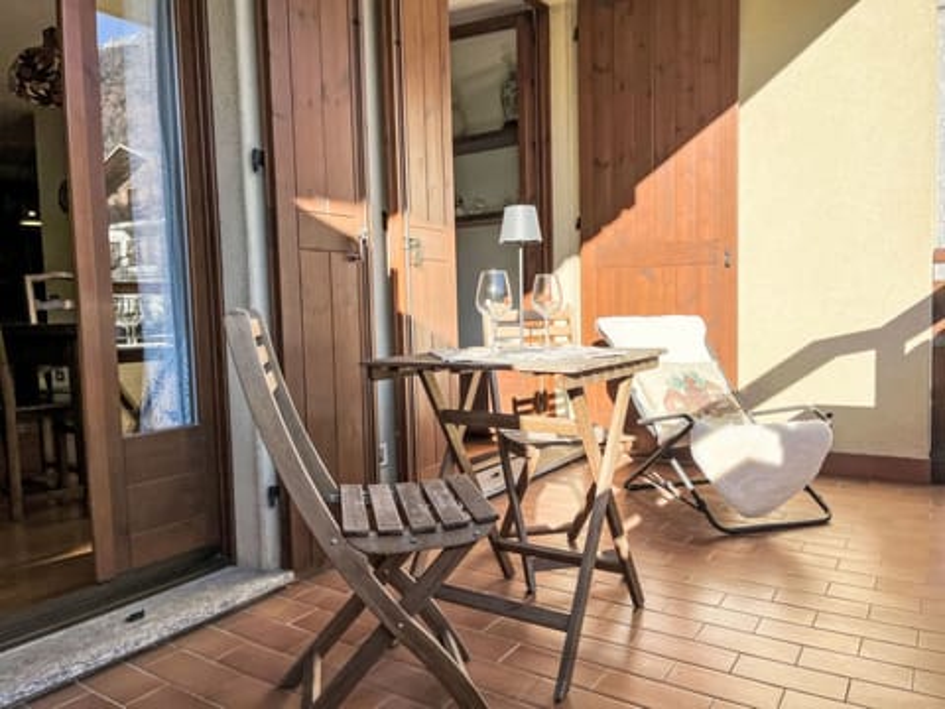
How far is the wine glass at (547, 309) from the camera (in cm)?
247.9
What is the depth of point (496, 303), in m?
2.387
